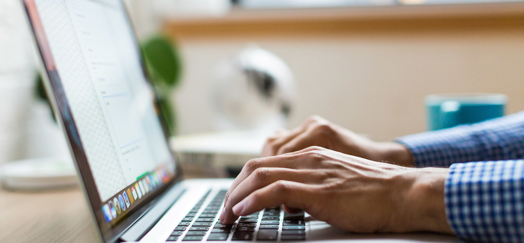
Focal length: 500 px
What's the distance to the blue cup from the camera position? Give it in cm. Digits only.

60.0

